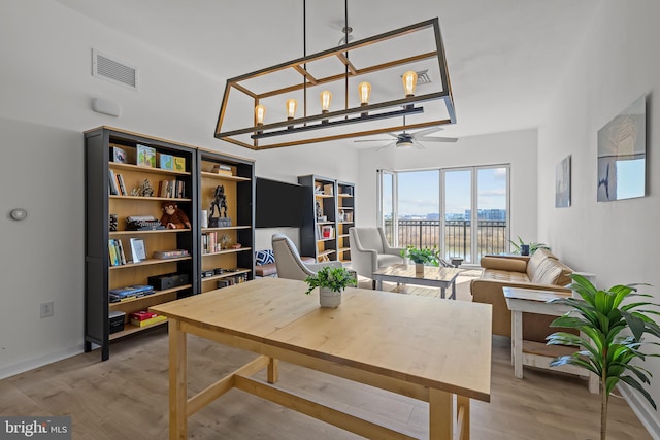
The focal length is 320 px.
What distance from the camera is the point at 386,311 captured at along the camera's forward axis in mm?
1525

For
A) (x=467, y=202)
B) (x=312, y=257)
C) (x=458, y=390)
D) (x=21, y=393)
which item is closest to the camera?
(x=458, y=390)

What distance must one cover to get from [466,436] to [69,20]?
4.09 meters

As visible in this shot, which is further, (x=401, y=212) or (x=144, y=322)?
(x=401, y=212)

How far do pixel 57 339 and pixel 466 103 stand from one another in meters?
5.56

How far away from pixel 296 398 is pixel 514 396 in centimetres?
148

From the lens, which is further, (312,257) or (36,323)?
(312,257)

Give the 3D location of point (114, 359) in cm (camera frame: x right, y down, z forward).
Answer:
(-178, 115, 263)

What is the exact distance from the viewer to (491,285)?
2777mm

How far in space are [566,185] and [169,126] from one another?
4503mm

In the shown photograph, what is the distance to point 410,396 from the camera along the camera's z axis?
1.11 m

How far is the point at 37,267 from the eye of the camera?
256 centimetres

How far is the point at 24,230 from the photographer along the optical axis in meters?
2.48

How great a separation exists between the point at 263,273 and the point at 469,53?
352 centimetres

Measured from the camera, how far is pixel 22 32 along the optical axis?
244 centimetres

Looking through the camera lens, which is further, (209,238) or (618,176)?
(209,238)

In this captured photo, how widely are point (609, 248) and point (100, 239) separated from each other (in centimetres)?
403

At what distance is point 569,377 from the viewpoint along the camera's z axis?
2.34 m

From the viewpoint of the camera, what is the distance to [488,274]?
13.3 feet

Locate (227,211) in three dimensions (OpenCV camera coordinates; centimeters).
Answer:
(-133, -11, 412)

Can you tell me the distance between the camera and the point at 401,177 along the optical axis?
24.8 feet

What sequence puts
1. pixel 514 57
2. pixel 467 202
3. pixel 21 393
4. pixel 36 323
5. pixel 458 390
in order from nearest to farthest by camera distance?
pixel 458 390
pixel 21 393
pixel 36 323
pixel 514 57
pixel 467 202

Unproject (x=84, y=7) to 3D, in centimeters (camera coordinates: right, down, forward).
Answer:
(-206, -178, 265)
